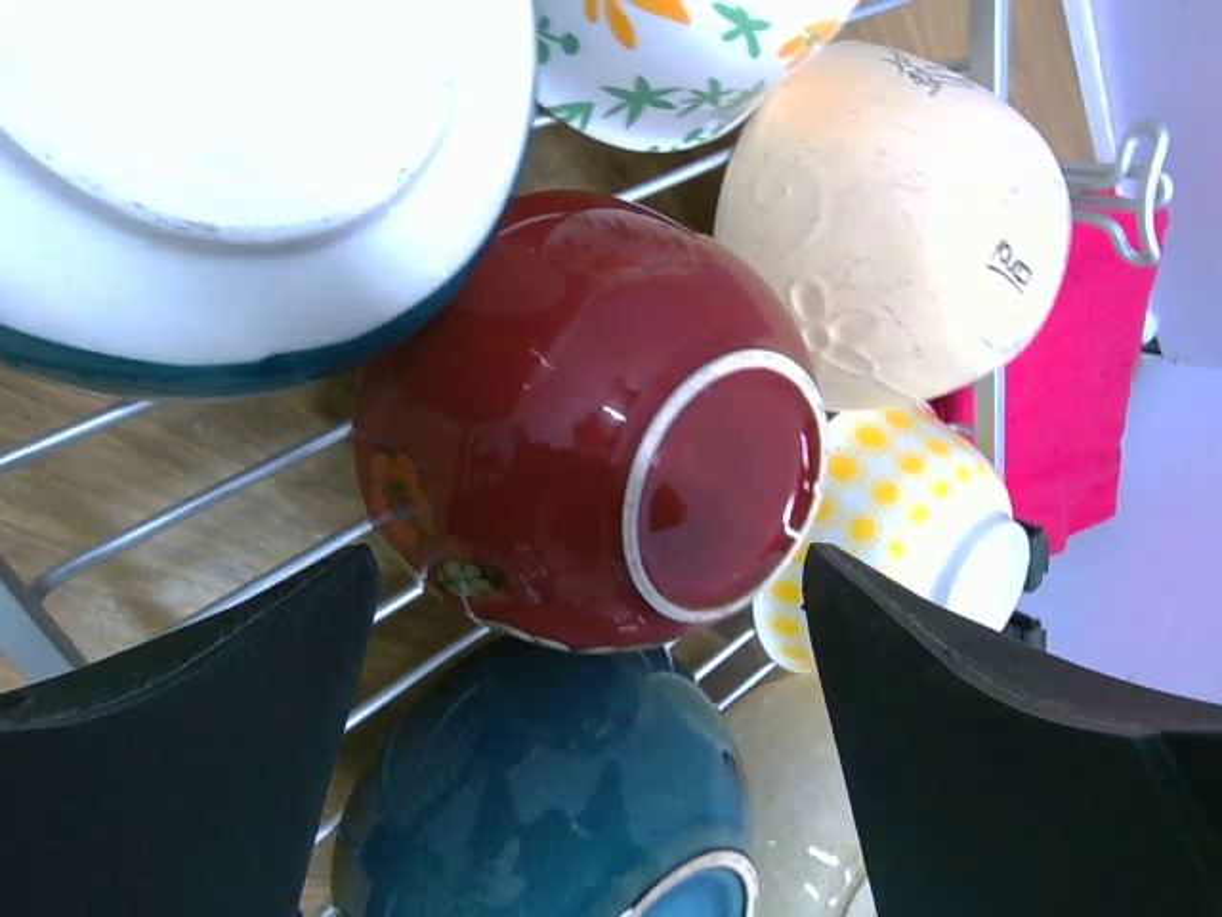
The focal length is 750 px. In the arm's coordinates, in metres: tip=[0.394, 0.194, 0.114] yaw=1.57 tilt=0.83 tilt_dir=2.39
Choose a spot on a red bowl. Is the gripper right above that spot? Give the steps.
Red bowl: pixel (554, 440)
Spot straight below the gripper: (585, 561)
Offset right in the image ≈ -0.006 m
Offset up in the image ≈ 0.026 m
Image right, in the arm's axes = (cos(yaw), sin(yaw)) = (cos(1.57), sin(1.57)) = (0.001, 1.000)
Image up, in the arm's axes = (-sin(yaw), cos(yaw)) = (-1.000, 0.001)
Move = offset right · image right + offset up · image up = -0.006 · (0.001, 1.000) + 0.026 · (-1.000, 0.001) = (-0.026, -0.006) m
New position = tip + move = (0.394, 0.194) + (-0.026, -0.006) = (0.368, 0.188) m
Distance to move = √((-0.026)² + (-0.006)²) = 0.027 m
Lined up (within 0.02 m)? 0.027 ≥ 0.02, so no
